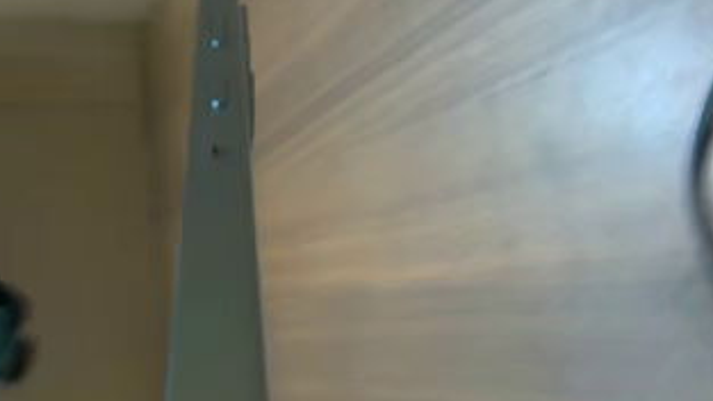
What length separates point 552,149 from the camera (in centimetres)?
38.8

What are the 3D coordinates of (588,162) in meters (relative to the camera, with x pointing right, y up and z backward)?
(0.105, 0.018, -0.370)

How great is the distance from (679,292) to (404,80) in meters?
0.210

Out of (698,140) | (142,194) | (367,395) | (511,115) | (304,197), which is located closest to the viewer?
(698,140)

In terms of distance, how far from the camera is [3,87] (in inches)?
34.80

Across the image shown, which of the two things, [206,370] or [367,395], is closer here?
[206,370]

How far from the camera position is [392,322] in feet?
1.697

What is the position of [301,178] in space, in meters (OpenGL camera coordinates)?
(-0.047, 0.018, -0.605)

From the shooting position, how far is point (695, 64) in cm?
32.3

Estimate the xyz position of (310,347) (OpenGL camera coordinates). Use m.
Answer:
(-0.040, -0.121, -0.620)

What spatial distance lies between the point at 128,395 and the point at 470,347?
0.584 meters

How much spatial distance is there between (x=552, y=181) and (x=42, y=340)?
2.301 ft

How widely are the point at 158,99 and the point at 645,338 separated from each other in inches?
27.22

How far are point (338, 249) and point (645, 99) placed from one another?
277 millimetres

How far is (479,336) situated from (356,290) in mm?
128

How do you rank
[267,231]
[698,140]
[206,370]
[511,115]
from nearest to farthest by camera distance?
[206,370] < [698,140] < [511,115] < [267,231]

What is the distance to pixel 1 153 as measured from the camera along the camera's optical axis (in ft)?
2.877

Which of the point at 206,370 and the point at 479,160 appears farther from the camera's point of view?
the point at 479,160

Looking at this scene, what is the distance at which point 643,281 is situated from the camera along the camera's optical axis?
1.159 feet

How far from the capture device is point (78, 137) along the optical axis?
3.016 ft

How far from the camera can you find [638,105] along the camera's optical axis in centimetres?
34.6

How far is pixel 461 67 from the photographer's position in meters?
0.436

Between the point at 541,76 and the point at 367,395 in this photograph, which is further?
the point at 367,395
